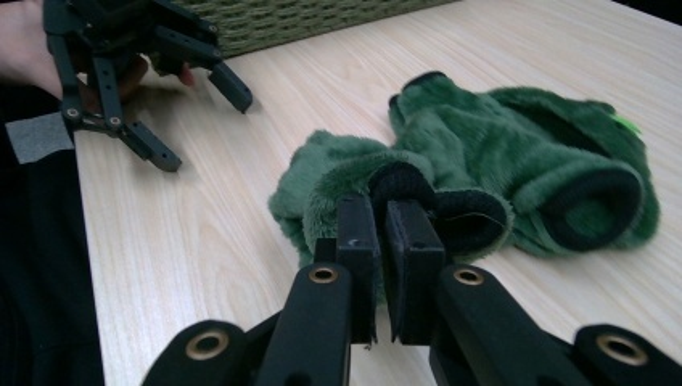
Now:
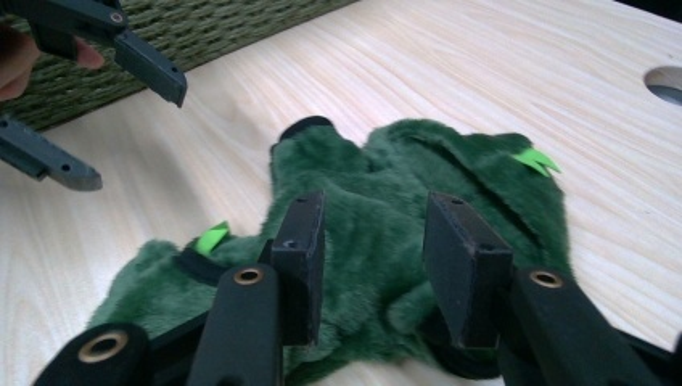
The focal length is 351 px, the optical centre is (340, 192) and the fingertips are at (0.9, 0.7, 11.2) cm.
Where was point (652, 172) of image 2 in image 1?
out of view
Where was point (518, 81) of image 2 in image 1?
[594, 76]
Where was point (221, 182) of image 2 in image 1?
[341, 120]
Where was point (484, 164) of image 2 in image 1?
[582, 113]
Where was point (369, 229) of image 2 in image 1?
[501, 136]
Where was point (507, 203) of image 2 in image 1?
[601, 142]
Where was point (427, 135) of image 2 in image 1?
[524, 99]
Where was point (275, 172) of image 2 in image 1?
[400, 111]
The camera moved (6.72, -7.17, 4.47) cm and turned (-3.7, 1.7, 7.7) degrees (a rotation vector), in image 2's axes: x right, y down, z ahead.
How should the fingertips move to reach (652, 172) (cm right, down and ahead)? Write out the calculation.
Same point in image 1: out of view, so can't triangulate
Depth ≈ 22.0 cm
Right of the camera ≈ 19.8 cm
Down from the camera ≈ -1.3 cm
From the fingertips = (right, down, depth) − fingertips = (19.8, -1.3, 22.0) − (0.9, 0.7, 11.2) = (18.9, -2.0, 10.8) cm
Is that point where the fingertips would close? no
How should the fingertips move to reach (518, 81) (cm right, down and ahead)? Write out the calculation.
Same point in image 1: (594, 76)
Lens distortion: small
Corrected for the turn = (594, 76) rotated by (3.7, -1.7, -7.7) degrees = (566, 20)
Disparity in y = 20 − 81 = -61 px
Pixels from centre = 20 − 192 = -172 px
Depth = (focal length × move down − pixels from centre × move ahead) ÷ disparity = (351 × (-7.17) − (-172) × 4.47) ÷ (-61) = (-2516.67 − (-768.84)) ÷ (-61) = -1747.83 ÷ (-61) = 28.7 cm
Right of the camera ≈ 14.7 cm
Down from the camera ≈ -9.2 cm
From the fingertips = (right, down, depth) − fingertips = (14.7, -9.2, 28.7) − (0.9, 0.7, 11.2) = (13.8, -9.9, 17.5) cm
Is that point where the fingertips would close? no
